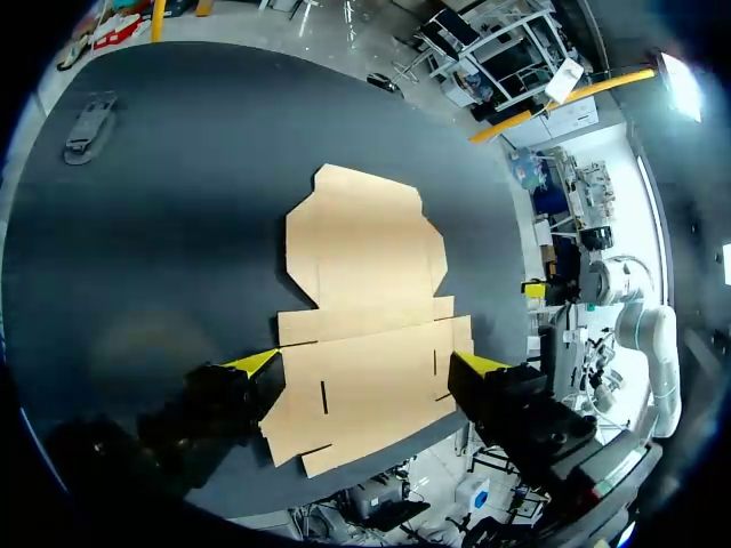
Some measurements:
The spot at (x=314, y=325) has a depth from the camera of 25.4 centimetres.
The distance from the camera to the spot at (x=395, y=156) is 37.0 centimetres.
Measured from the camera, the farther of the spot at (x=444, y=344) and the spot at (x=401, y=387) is the spot at (x=444, y=344).
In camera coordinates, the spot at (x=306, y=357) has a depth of 24.3 centimetres.
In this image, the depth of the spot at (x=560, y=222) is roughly 316.0 centimetres.
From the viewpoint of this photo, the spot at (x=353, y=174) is 31.2 centimetres away.
